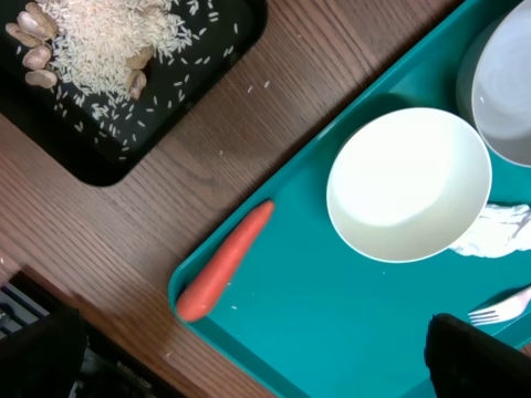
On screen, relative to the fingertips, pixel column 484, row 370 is lower.
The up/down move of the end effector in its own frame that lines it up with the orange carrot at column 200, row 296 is 0.143 m down.
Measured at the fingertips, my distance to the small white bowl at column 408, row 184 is 0.247 m.
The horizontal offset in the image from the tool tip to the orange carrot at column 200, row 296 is 0.049 m left.
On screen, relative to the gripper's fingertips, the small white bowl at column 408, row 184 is higher.
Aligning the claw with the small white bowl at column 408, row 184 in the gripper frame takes 0.127 m right and 0.048 m down.
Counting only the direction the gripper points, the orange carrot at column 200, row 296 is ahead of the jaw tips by 0.175 m.
